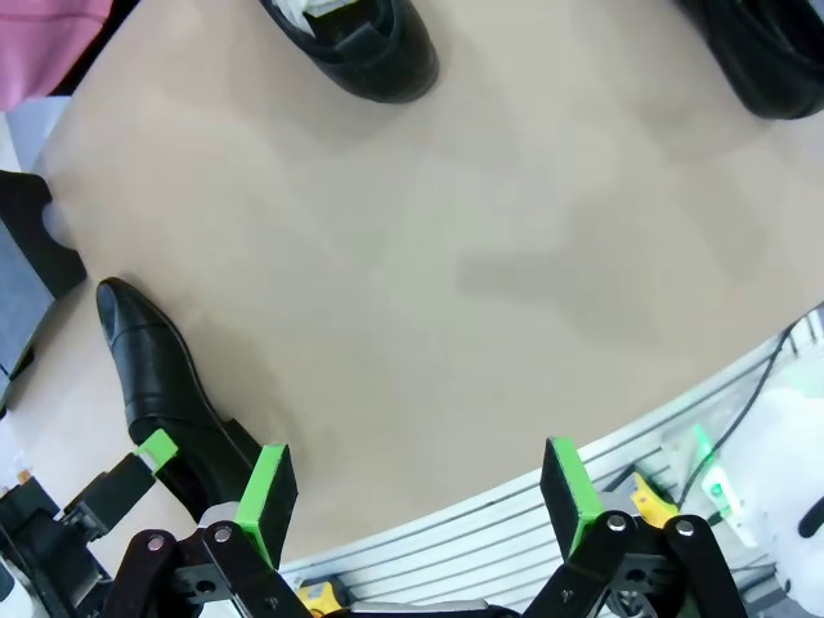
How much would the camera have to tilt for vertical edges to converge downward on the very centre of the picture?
20°.
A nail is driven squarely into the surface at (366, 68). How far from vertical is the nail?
74°.
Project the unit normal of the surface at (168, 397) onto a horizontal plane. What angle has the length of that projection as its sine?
79°.
